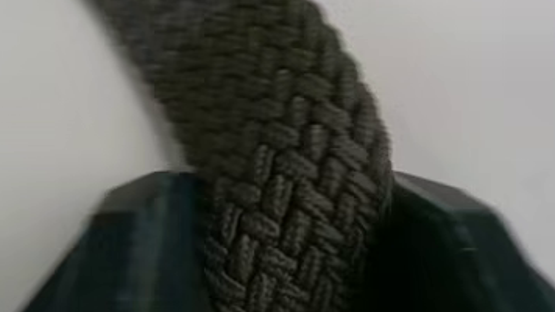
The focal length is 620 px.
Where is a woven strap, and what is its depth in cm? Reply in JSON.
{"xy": [251, 78], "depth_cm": 8.5}
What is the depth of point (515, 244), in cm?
6.4
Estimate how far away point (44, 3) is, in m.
0.117
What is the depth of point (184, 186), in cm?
7.8
